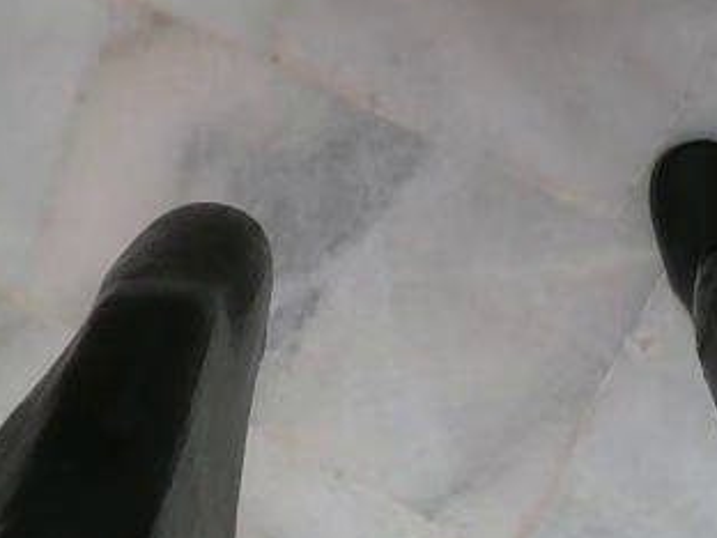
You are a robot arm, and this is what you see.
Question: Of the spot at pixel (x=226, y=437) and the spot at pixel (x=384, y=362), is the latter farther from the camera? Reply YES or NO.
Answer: YES.

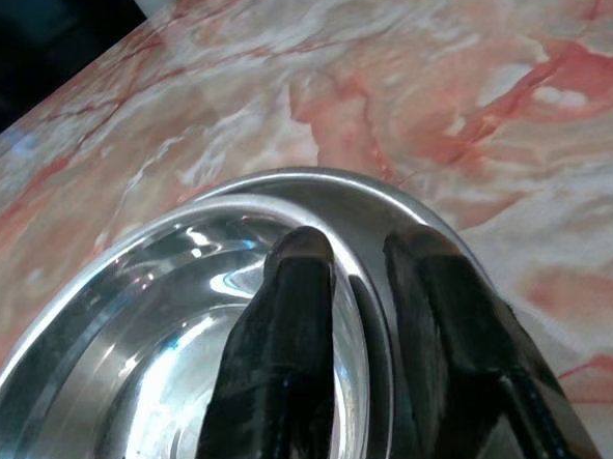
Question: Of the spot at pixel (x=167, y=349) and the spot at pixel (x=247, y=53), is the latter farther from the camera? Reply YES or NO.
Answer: YES.

